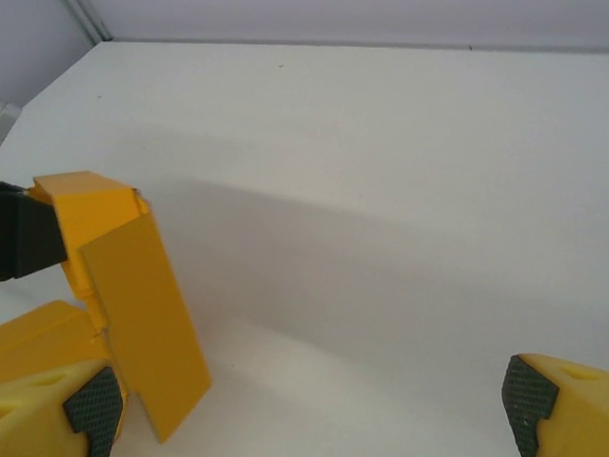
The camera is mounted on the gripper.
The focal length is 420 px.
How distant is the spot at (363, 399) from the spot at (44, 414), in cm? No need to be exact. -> 24 centimetres
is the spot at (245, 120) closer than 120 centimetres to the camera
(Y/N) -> Y
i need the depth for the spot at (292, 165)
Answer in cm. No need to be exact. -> 44 centimetres
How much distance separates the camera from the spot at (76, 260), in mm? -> 192 millimetres
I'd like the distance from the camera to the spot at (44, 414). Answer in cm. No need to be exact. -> 7 centimetres
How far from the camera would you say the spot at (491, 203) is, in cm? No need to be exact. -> 35 centimetres
